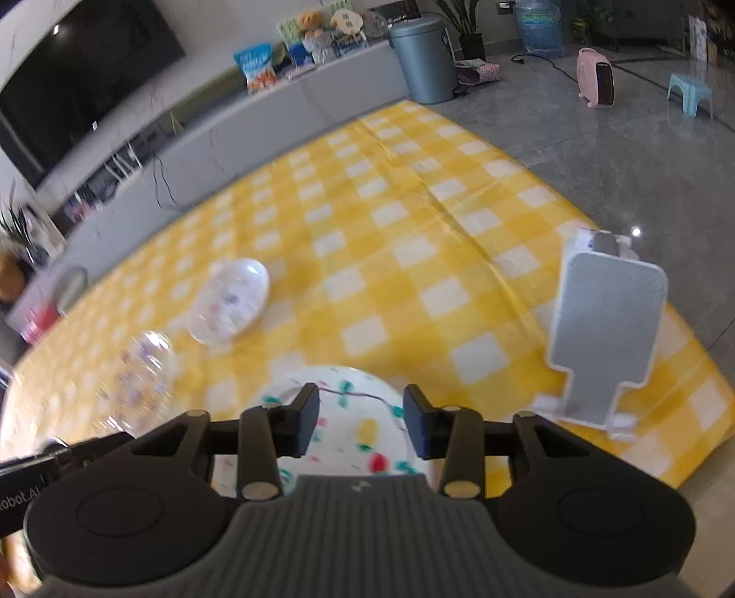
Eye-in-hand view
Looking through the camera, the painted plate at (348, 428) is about 0.197 metres away.
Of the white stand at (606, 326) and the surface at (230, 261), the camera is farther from the surface at (230, 261).
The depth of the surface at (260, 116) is 1.301 metres.
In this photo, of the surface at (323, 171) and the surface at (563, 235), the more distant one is the surface at (323, 171).
